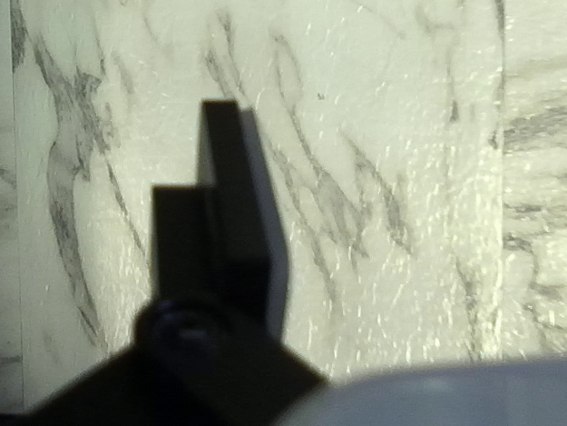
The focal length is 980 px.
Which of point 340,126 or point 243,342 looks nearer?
point 243,342

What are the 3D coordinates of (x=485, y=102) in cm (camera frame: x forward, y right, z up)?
(62.9, 12.2, 6.9)

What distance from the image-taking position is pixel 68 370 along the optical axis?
2.130 feet

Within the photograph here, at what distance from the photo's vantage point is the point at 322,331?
64.9cm

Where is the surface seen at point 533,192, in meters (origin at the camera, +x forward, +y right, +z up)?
(0.639, 0.151, 0.014)

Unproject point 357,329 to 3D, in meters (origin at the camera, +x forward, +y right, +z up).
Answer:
(0.650, 0.045, -0.073)

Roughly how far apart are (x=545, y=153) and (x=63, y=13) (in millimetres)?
312

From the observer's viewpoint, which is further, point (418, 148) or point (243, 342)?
point (418, 148)

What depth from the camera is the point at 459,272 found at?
64.6 centimetres

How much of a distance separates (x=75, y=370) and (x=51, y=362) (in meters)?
0.017

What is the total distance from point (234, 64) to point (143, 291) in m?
0.159

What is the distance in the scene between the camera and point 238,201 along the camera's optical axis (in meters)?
0.117

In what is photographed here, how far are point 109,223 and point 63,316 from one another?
7.0 centimetres

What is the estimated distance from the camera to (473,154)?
0.634 meters

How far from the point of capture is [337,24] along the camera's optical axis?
2.034ft

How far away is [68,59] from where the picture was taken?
618 mm

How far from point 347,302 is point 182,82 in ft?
0.576

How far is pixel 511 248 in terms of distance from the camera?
0.644 m

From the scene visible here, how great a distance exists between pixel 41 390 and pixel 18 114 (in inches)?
7.30

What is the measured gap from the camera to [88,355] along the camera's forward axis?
0.648 meters
